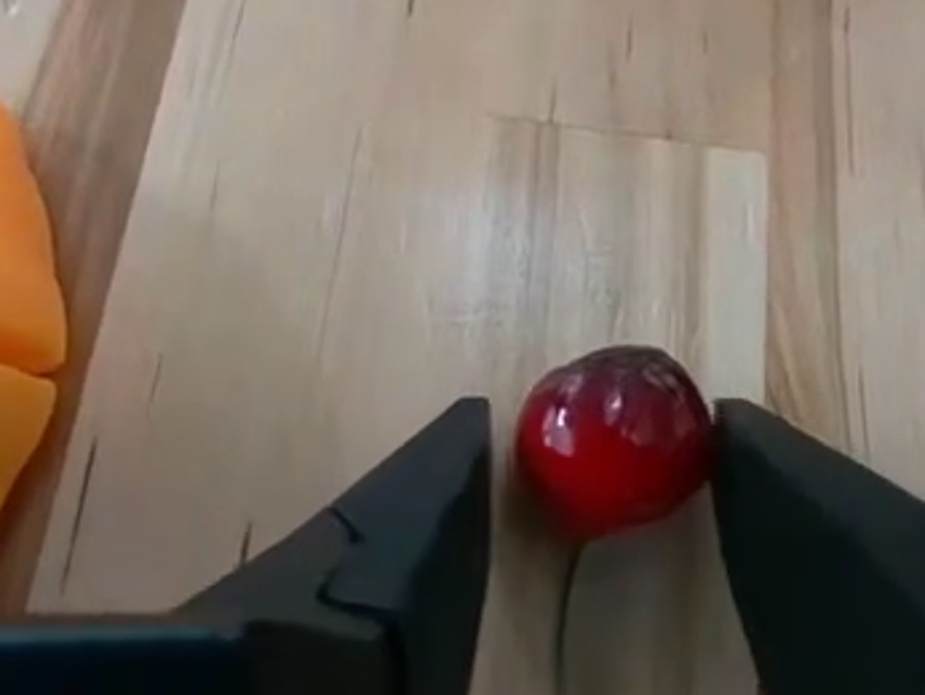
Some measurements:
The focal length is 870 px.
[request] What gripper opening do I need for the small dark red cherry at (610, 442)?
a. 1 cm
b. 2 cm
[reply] b
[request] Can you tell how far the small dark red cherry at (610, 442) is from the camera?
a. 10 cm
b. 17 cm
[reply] a
